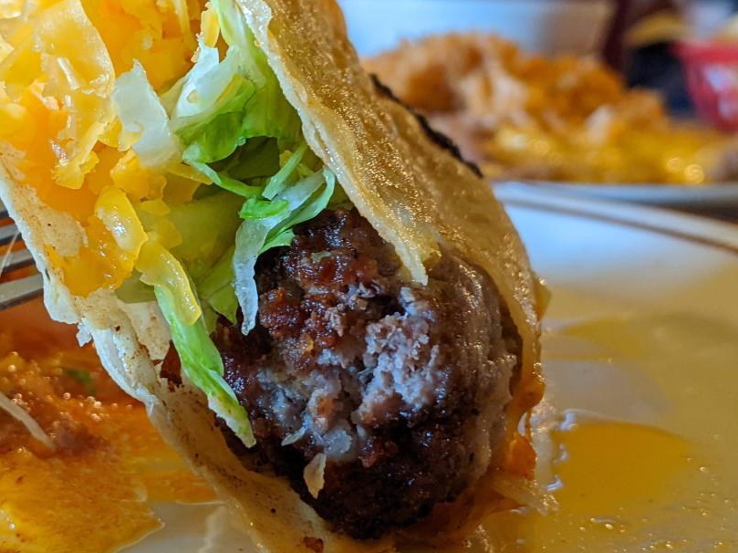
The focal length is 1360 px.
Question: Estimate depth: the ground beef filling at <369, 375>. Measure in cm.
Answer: 21.8 cm

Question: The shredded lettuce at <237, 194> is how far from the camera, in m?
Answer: 0.228 m

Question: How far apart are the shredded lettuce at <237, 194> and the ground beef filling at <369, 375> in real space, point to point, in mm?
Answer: 38 mm

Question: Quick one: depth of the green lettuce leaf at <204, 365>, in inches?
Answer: 8.8 in

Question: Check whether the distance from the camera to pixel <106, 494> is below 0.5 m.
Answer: yep

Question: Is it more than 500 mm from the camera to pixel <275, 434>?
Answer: nope

